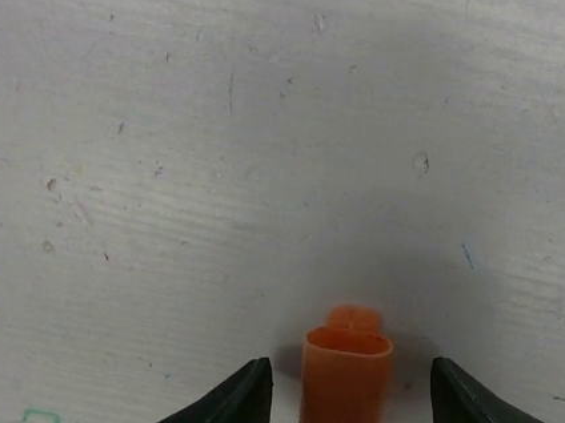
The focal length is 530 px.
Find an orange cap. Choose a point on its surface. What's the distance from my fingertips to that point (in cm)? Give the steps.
Where the fingertips would meet: pixel (349, 346), depth: about 14.9 cm
Orange cap: pixel (345, 351), depth: about 13.6 cm
Forward = object depth - fingertip depth = 13.6 - 14.9 = -1.3 cm
Right of the fingertips: about -0.1 cm
Down from the fingertips: about 0.0 cm
Distance = sqrt(forward^2 + right^2 + down^2) = sqrt((-1.3)^2 + (-0.1)^2 + 0.0^2) = 1.3 cm
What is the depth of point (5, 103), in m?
0.135
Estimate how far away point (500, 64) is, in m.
0.122
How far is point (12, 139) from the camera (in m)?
0.139
